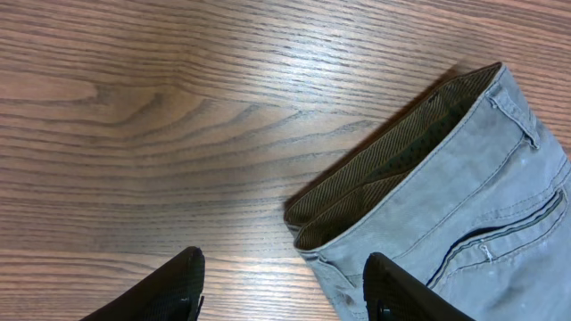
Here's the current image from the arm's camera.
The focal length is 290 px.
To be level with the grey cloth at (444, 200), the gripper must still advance 11.6 cm.
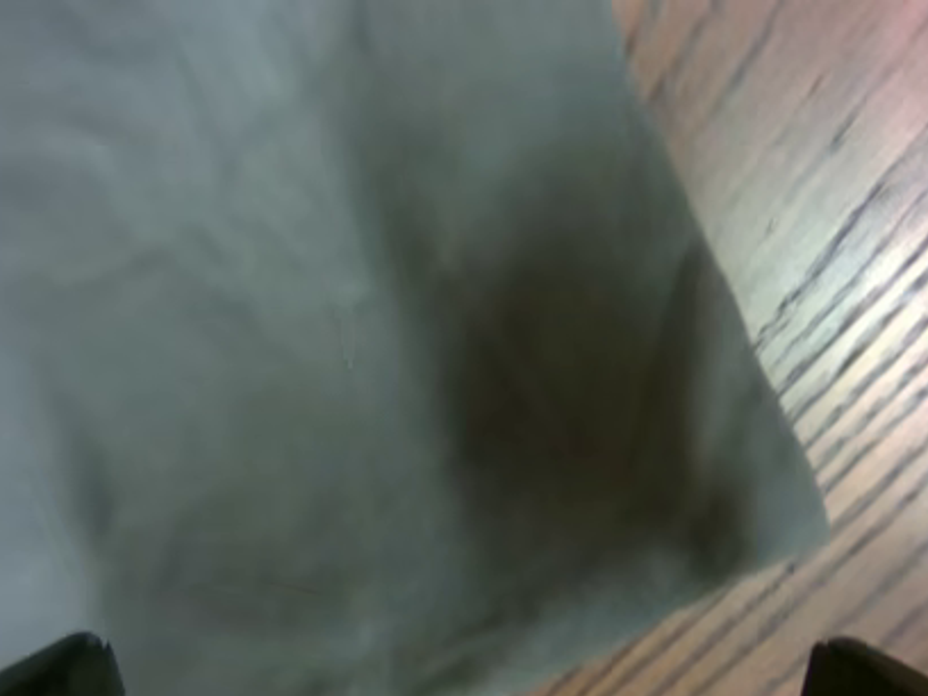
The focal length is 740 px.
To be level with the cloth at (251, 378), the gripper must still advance 3.4 cm.
